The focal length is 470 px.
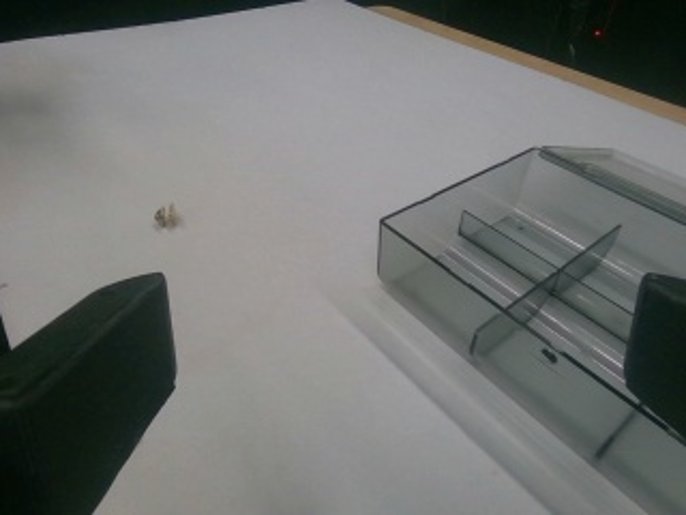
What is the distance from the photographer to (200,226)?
0.28 metres

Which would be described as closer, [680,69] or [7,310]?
[7,310]

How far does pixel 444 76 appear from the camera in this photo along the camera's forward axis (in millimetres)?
473

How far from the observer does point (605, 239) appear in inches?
9.37

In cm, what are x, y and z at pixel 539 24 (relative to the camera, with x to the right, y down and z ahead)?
(79.0, -93.6, 185.2)

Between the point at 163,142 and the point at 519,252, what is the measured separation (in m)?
0.27

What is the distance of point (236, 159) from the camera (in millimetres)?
335

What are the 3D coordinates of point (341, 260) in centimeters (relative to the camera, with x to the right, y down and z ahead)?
(0.0, 0.2, 25.5)

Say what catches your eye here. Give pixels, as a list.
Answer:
- clear compartment box [579,290]

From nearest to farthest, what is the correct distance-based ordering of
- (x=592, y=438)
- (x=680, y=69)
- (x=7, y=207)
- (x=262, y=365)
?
(x=592, y=438) < (x=262, y=365) < (x=7, y=207) < (x=680, y=69)

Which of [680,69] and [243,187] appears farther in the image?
[680,69]

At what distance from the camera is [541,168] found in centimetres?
26.8

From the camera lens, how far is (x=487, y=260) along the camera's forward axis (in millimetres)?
247

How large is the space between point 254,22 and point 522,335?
22.73 inches

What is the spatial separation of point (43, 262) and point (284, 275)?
129 millimetres

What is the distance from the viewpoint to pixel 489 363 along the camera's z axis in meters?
0.19

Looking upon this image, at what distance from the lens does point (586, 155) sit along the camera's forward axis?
0.33m

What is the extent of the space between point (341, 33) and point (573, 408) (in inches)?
21.12
